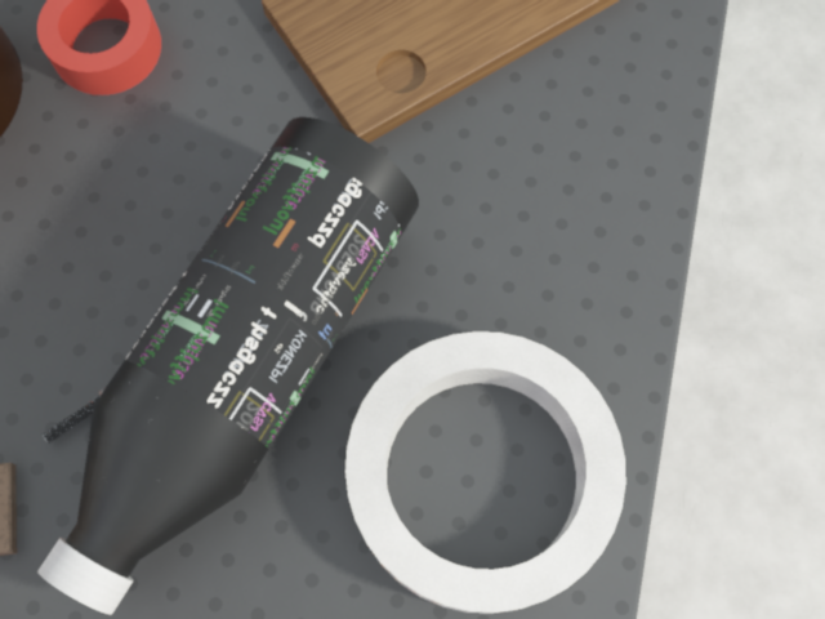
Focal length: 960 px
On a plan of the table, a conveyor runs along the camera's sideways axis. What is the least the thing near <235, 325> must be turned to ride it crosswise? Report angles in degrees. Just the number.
30
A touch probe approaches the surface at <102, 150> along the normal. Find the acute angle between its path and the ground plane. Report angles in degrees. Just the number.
90
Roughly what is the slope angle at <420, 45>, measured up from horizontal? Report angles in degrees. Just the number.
0
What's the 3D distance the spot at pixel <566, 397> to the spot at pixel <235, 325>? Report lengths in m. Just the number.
0.13
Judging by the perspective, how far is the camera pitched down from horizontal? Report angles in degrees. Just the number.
71
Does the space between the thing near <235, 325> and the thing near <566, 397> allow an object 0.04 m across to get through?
no
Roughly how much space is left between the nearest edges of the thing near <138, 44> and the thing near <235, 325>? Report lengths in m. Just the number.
0.09
